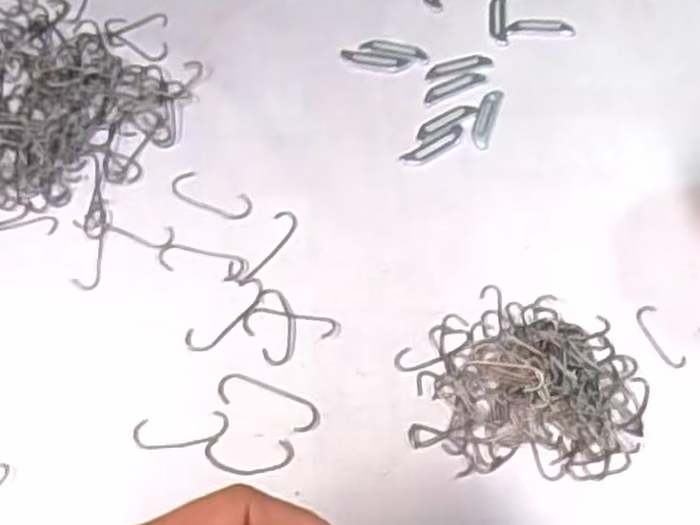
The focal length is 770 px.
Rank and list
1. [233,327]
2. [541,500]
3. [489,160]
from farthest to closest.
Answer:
[489,160] → [233,327] → [541,500]

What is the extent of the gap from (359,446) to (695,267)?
19.6 centimetres

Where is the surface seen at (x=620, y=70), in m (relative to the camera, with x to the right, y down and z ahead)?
(0.159, -0.113, 0.451)

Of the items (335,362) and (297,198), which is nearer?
(335,362)

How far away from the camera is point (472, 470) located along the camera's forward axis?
1.141 ft

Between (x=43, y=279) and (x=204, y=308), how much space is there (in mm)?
82

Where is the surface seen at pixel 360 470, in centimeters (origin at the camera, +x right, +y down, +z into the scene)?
(0.5, 9.4, 34.8)

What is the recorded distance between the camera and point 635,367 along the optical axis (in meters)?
0.369

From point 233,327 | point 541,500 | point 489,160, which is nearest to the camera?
point 541,500

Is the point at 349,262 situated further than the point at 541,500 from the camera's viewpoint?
Yes

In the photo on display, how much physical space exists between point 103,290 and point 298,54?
17.9 centimetres

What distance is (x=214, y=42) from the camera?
0.456 meters

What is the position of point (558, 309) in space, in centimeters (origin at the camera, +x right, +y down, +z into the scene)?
(10.4, 2.3, 38.2)

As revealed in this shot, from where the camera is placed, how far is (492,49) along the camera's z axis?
458mm

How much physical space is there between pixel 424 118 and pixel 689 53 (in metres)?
0.170

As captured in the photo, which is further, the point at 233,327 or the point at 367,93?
the point at 367,93

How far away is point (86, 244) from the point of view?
398mm

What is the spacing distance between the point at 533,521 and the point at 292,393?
122 millimetres

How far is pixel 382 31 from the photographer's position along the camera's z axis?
465 mm

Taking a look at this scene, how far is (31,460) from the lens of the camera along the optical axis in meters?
0.345

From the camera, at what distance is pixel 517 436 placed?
1.165 feet

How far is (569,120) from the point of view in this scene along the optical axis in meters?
0.435

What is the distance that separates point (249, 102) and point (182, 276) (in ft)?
0.369
